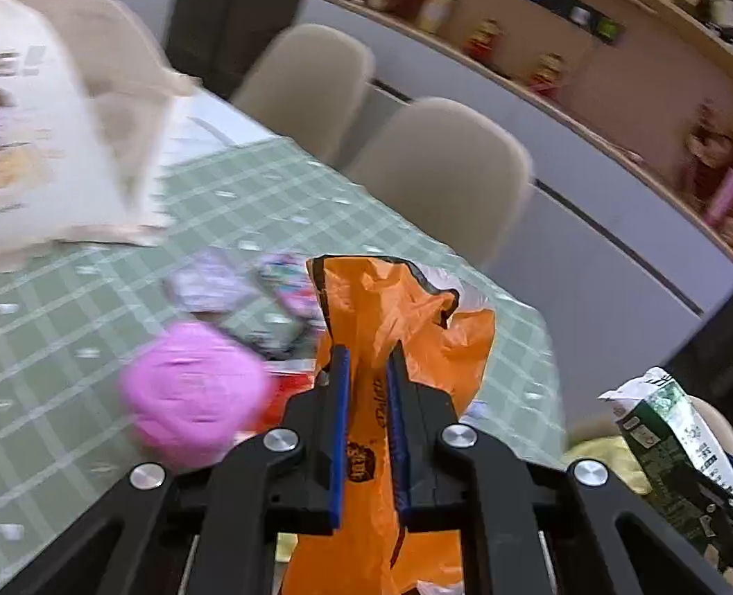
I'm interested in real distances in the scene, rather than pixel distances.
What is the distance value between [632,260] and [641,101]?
540mm

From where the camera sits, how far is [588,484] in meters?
0.065

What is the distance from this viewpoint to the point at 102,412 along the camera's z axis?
0.293m

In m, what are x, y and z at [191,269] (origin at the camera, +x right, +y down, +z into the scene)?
(-0.190, -0.028, 0.436)

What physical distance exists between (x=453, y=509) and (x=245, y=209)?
0.528 meters

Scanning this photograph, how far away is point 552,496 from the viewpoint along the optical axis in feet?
0.227

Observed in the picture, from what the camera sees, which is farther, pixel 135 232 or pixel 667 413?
pixel 135 232

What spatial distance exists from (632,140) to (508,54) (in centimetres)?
51.9

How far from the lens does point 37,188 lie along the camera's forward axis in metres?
0.326

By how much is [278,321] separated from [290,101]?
0.945m

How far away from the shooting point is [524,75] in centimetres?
123.5

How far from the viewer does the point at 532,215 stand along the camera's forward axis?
1186mm

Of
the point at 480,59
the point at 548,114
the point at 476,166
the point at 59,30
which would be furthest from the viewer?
the point at 480,59

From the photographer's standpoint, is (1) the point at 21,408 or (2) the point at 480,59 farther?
(2) the point at 480,59

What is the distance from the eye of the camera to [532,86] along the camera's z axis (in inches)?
46.76

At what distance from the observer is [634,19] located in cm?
94.9

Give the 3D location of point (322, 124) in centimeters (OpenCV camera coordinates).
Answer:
(-12.6, -48.9, 113.3)

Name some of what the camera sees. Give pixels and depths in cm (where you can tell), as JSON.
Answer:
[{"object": "pink round container", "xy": [193, 395], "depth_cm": 24.5}, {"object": "orange plastic bag", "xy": [381, 437]}]
